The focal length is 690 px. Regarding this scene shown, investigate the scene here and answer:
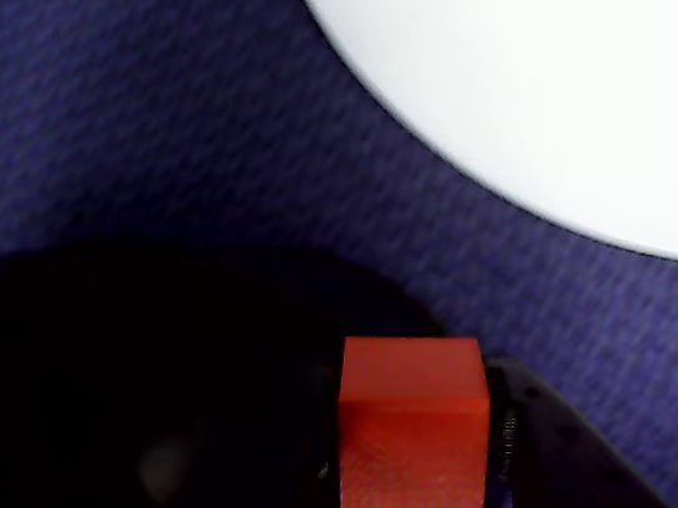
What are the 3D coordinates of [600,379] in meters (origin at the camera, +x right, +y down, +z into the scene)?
(0.085, 0.042, 0.207)

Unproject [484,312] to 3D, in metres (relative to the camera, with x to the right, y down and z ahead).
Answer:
(0.046, 0.019, 0.213)

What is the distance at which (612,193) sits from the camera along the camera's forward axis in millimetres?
189

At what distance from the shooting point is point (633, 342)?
202mm

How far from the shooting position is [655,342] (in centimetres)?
20.0

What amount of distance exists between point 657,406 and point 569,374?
0.04 metres

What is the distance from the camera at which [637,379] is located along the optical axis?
0.20 meters

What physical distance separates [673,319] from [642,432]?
41 mm

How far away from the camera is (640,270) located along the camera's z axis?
19.8 cm

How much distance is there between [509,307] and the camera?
211mm

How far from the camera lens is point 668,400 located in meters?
0.20

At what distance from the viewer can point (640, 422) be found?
20.5 centimetres

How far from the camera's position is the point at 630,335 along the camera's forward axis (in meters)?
0.20

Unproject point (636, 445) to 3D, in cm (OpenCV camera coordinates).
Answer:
(10.1, 6.7, 20.7)

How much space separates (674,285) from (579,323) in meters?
0.03
